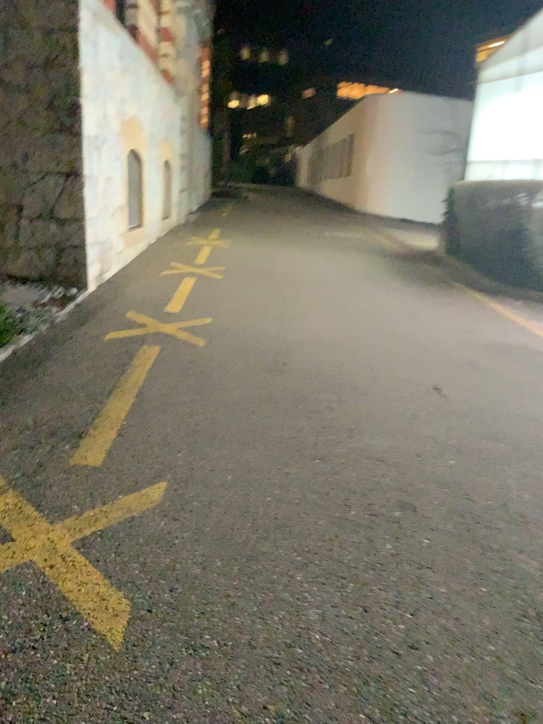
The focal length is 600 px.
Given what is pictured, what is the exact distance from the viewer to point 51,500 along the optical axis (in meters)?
2.53

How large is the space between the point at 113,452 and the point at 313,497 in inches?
40.9

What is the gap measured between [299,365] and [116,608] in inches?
111

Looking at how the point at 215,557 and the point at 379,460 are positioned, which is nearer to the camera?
the point at 215,557

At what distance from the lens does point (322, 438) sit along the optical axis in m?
3.39

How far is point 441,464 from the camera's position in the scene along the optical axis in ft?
10.5

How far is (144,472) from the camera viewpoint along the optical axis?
9.35 ft

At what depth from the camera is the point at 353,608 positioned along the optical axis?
206 cm

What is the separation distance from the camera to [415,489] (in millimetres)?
2912

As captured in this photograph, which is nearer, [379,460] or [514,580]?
[514,580]

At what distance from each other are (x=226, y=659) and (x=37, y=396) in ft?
7.61

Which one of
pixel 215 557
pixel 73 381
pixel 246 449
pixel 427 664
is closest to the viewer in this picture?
pixel 427 664

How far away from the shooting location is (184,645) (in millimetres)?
1843

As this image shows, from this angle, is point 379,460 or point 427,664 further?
point 379,460

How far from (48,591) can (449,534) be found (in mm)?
1607

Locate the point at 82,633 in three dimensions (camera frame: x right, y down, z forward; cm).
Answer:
(-58, 87, 186)

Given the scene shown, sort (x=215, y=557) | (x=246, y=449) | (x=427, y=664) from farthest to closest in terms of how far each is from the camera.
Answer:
(x=246, y=449)
(x=215, y=557)
(x=427, y=664)

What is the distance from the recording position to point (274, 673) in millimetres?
1770

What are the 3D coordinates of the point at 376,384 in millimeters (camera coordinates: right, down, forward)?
(762, 220, 4312)

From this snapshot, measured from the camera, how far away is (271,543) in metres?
2.39

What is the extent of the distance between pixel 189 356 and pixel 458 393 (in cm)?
200

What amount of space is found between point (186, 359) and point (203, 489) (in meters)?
1.85

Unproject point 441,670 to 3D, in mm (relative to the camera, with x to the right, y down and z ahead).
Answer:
(521, 965, 1826)
